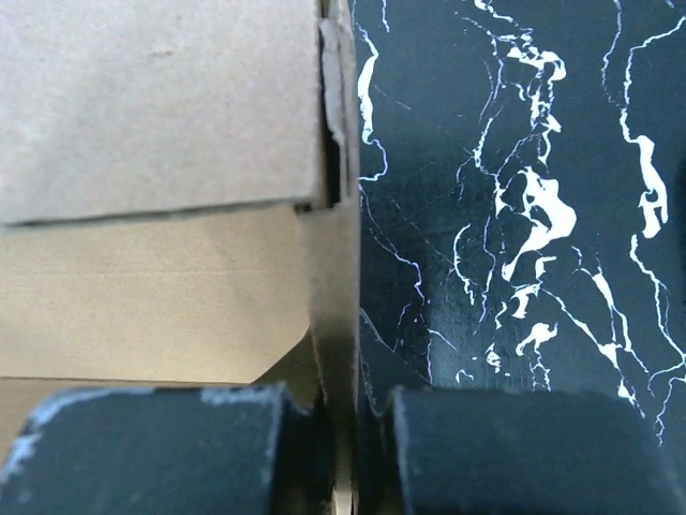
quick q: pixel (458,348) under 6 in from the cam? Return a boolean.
false
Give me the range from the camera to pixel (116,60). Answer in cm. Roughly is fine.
I'd say 7 cm.
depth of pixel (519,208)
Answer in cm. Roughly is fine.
Estimated at 21 cm.
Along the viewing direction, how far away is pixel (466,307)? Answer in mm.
About 209 mm from the camera.
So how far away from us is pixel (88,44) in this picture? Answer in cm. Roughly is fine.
The camera is 7 cm from pixel (88,44).
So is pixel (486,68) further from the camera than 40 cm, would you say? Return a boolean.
false
